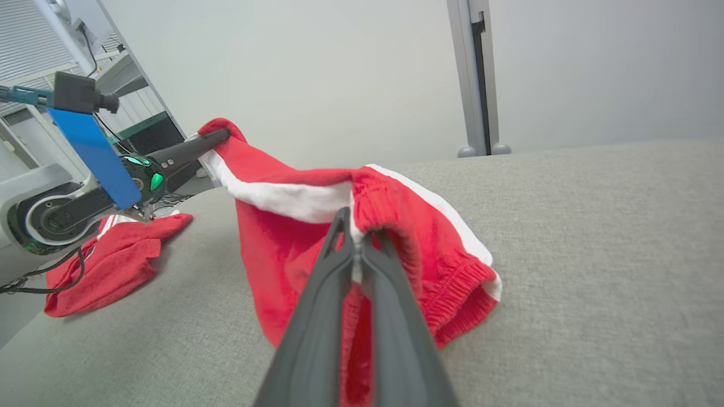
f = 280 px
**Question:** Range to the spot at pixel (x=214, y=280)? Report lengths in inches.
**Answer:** The spot at pixel (x=214, y=280) appears at a camera distance of 11.4 in.

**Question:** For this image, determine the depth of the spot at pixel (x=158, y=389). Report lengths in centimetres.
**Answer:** The spot at pixel (x=158, y=389) appears at a camera distance of 20.5 cm.

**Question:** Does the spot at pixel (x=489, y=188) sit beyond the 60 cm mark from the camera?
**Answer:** No

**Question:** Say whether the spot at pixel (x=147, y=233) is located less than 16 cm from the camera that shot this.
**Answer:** No

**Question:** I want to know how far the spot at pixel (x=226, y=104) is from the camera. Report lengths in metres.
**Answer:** The camera sees the spot at pixel (x=226, y=104) at a depth of 0.832 m.

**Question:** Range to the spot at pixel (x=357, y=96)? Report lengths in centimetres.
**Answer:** The camera is separated from the spot at pixel (x=357, y=96) by 65.0 cm.

